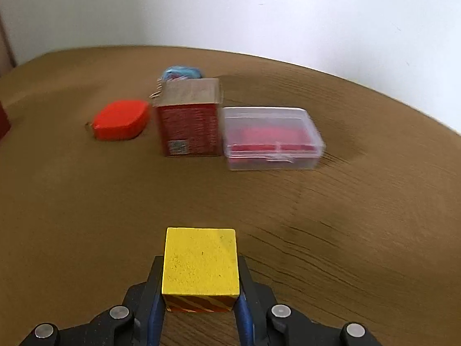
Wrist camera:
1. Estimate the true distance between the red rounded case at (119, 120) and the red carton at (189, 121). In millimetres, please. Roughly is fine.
69 millimetres
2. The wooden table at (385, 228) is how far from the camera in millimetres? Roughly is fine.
131 millimetres
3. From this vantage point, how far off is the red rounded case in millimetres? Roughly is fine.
194 millimetres
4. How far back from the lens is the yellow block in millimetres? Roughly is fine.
98 millimetres
